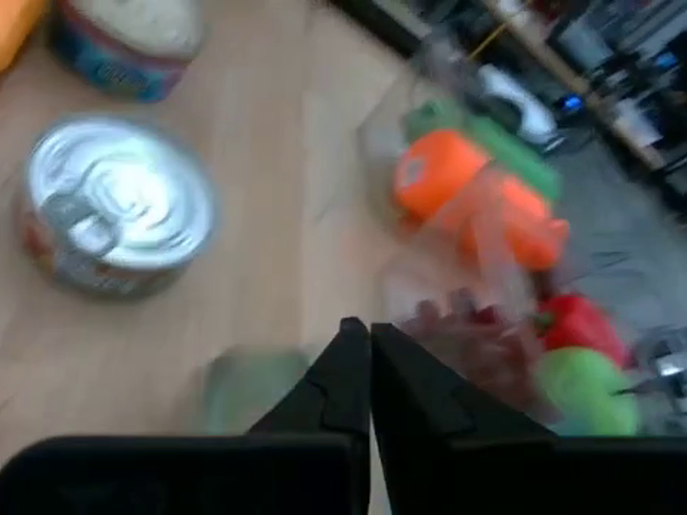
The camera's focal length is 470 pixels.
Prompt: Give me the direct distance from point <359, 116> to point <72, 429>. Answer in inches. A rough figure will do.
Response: about 15in

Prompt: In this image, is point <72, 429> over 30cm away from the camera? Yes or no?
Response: no

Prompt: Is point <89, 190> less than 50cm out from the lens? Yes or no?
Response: yes

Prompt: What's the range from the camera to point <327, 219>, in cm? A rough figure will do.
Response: about 35cm

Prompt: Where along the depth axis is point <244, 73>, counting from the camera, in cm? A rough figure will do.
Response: about 38cm

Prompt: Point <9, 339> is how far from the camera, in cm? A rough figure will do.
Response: about 17cm

